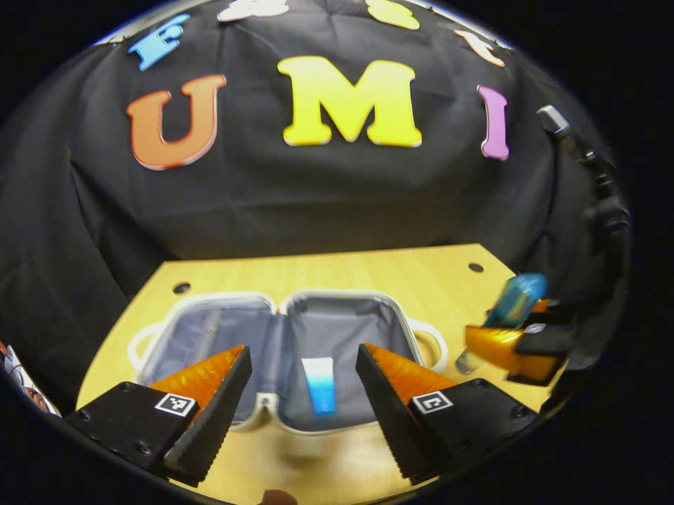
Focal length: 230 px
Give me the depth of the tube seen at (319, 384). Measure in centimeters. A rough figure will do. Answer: about 28 cm
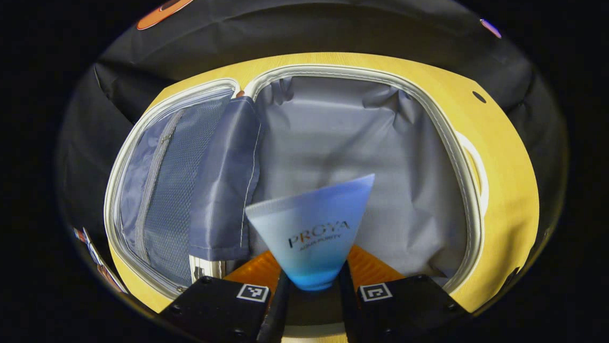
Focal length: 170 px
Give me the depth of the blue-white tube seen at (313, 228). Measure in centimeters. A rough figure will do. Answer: about 7 cm
